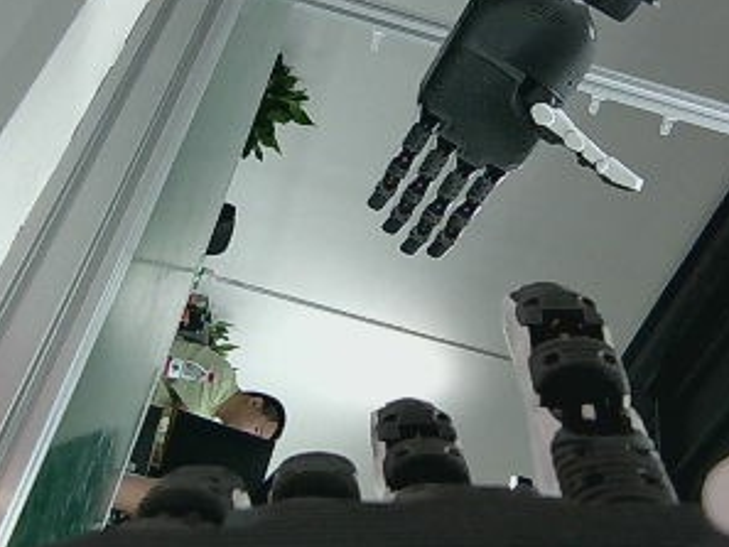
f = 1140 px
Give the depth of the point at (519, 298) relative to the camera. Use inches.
8.7 inches
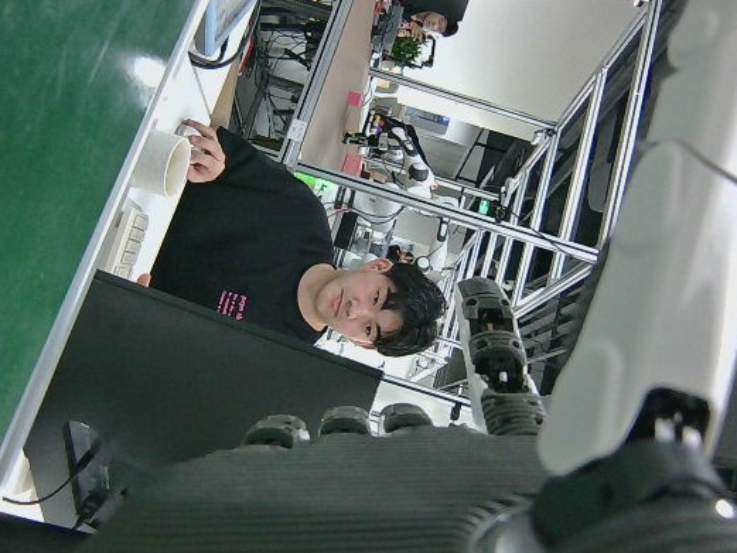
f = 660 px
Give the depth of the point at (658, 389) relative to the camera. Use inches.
3.6 inches
